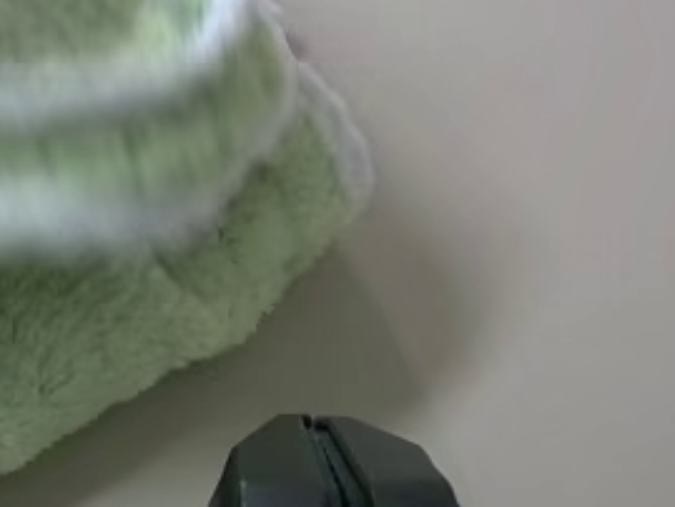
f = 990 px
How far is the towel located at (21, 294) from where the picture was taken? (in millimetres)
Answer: ~170 mm
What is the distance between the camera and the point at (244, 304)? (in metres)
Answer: ~0.185 m
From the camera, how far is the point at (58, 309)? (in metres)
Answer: ~0.171 m
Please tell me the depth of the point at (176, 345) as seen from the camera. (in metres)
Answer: ~0.177 m
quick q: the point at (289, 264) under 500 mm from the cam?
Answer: Yes
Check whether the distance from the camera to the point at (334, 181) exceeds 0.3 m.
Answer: No
